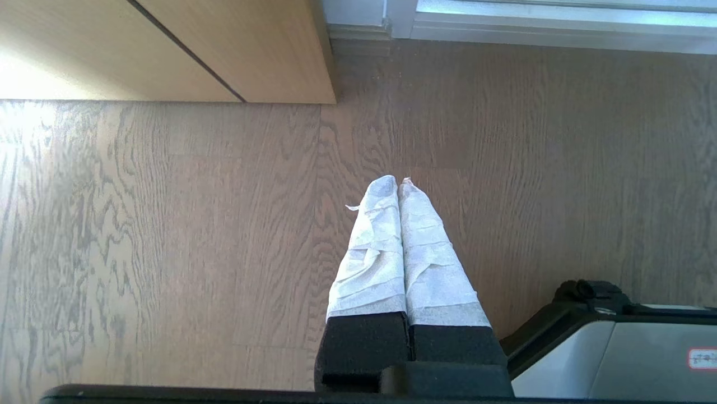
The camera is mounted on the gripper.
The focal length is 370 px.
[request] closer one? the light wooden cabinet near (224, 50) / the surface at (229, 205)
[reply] the light wooden cabinet near (224, 50)
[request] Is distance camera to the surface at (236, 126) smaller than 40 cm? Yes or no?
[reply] no
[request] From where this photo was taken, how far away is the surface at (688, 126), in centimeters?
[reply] 63.2 cm
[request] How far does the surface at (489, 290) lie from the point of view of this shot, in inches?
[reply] 25.2 in
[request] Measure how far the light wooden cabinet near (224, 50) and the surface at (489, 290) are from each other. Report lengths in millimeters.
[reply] 553 mm
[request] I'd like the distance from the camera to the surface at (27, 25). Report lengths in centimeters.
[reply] 38.1 cm
